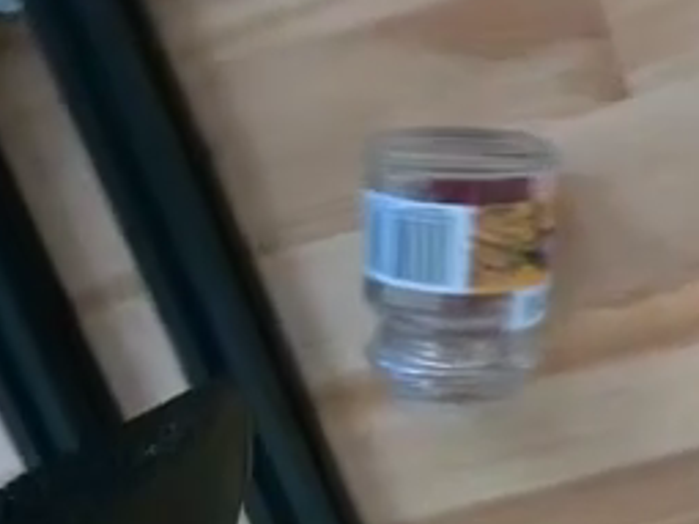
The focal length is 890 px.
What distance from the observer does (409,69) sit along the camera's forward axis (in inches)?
8.29

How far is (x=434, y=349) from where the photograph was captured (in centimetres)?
18.5

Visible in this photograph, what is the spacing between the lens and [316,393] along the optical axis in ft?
0.787

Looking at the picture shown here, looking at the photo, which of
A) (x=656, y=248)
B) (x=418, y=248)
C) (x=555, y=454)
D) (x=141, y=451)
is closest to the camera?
(x=141, y=451)

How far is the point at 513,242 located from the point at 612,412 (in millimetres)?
67

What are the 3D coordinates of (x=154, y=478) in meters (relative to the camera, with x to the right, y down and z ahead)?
(-0.017, 0.020, 0.085)

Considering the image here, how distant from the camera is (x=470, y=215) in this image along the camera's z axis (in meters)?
0.173

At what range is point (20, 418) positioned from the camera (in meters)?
0.244

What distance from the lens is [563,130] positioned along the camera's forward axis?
203 millimetres

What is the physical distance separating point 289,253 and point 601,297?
8.0 cm

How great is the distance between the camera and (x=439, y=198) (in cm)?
17.4

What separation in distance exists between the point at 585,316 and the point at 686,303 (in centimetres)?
2.5

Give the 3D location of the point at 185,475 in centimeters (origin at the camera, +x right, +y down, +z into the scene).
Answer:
(-1.6, 2.1, 9.1)

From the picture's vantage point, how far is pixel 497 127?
20.8 centimetres

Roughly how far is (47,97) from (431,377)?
12.6cm

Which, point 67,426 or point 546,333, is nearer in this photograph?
point 546,333

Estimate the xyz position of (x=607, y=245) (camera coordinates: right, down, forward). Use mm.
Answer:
(62, -4, 207)

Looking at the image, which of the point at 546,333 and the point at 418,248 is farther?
the point at 546,333

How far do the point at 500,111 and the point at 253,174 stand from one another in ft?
0.212

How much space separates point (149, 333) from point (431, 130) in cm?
9.6

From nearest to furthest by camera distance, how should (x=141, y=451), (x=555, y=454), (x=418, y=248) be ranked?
(x=141, y=451), (x=418, y=248), (x=555, y=454)

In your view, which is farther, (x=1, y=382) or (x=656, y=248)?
(x=1, y=382)

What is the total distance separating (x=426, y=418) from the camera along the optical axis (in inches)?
9.15
